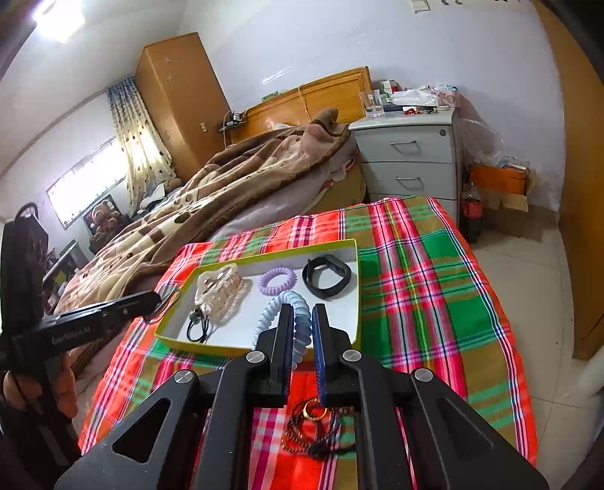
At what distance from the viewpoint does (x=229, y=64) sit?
1494mm

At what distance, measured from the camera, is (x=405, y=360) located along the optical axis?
178 millimetres

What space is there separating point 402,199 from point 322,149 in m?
0.53

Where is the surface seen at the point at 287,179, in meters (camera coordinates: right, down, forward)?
(-0.041, -0.230, 0.701)

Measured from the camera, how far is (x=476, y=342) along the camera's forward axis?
0.514ft

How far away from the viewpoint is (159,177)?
7.253 feet

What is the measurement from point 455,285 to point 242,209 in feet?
1.93

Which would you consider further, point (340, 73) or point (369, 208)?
point (340, 73)

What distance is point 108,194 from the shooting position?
1830 millimetres

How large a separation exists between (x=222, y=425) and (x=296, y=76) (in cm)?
175.0

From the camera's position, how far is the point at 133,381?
24.6cm

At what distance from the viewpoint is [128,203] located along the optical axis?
1942 millimetres

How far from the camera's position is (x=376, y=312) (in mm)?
232

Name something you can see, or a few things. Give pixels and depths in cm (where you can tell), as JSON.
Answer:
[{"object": "plaid cloth", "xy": [434, 294], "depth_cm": 21.7}, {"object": "pale blue spiral hair tie", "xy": [286, 298]}, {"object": "tray", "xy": [355, 287]}, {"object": "gold ring", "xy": [311, 418]}, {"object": "grey nightstand", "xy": [412, 158], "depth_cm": 72.4}]

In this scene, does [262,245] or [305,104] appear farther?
[305,104]

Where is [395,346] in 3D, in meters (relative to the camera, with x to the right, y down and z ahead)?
(0.090, 0.088, 0.193)

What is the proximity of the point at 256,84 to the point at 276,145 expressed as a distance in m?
0.92

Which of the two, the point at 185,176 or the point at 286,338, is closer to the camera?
the point at 286,338
